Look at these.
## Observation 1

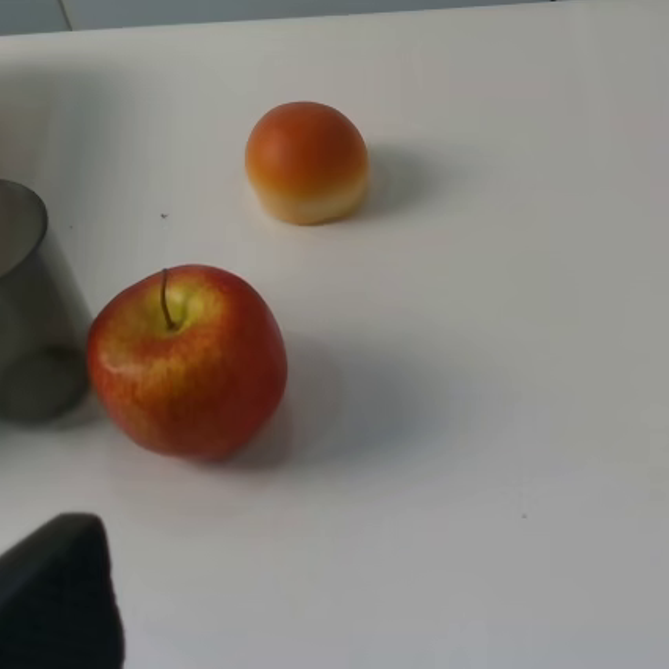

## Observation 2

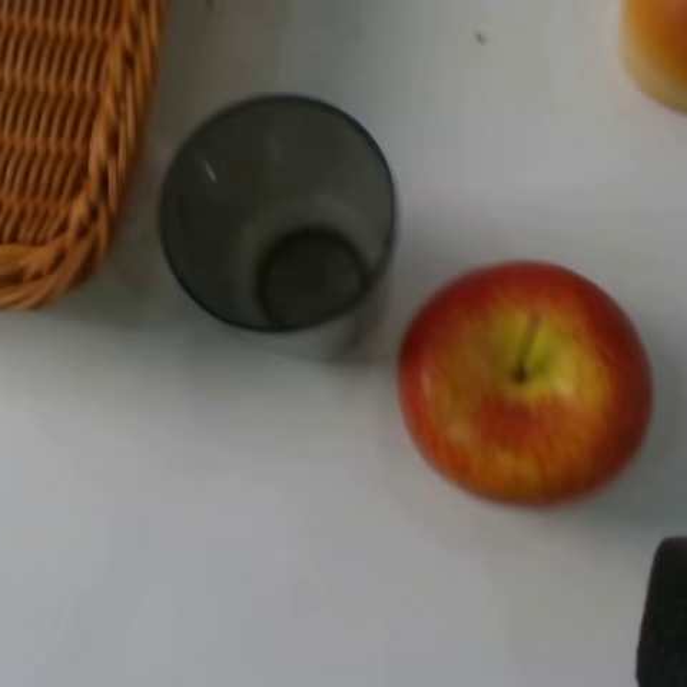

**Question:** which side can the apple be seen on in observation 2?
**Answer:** right

